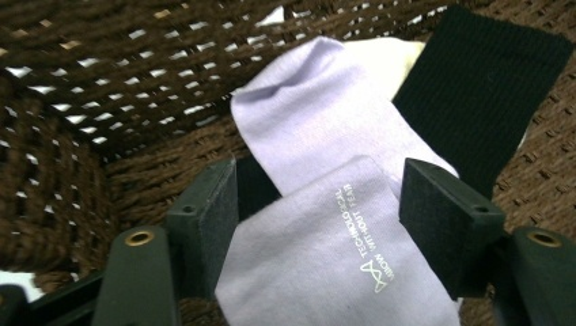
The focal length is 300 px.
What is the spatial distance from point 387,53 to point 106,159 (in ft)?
0.62

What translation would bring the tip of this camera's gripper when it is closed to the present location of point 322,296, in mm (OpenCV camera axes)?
(5, 52, 16)

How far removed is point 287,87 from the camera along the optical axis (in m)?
0.16

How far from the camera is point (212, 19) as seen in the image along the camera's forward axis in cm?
14.5

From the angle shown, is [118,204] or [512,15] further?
[512,15]

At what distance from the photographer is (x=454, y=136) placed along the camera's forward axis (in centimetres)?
16.0

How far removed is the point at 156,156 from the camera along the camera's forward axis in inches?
7.30

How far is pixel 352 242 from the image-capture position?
0.444 ft

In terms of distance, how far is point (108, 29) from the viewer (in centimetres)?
12.6

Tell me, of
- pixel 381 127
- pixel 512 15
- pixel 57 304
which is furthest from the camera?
pixel 512 15

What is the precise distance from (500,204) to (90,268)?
0.691ft

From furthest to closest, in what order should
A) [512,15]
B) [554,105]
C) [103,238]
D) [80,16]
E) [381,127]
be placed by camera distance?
[512,15]
[554,105]
[381,127]
[103,238]
[80,16]

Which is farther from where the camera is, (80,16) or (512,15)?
(512,15)

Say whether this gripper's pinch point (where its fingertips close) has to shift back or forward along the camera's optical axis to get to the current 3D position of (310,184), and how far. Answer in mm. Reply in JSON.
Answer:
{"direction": "forward", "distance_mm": 33}

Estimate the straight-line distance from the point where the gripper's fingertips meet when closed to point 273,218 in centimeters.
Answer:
3.6

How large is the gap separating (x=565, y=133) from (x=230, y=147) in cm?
21.4

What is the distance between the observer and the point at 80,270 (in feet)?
0.37

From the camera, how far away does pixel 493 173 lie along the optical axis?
0.513ft

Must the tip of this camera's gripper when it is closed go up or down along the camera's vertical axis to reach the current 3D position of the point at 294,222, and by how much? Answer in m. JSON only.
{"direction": "down", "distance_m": 0.022}

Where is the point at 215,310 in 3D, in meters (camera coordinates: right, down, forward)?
(-0.037, 0.077, 0.151)

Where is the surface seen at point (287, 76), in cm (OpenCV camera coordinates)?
(0.0, -4.7, 16.3)

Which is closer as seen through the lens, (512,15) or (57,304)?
(57,304)

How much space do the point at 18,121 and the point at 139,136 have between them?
0.07 m

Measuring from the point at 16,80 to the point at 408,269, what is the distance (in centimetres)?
18.8

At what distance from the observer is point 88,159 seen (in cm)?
16.1

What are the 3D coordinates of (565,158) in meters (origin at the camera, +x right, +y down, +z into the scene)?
(0.171, -0.003, 0.180)

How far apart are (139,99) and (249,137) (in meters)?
0.07
